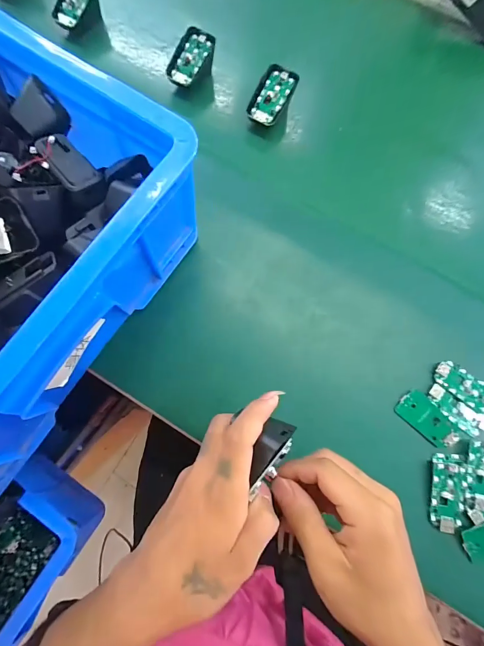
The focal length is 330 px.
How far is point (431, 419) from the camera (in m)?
0.336
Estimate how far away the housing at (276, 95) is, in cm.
41.8
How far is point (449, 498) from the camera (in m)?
0.319
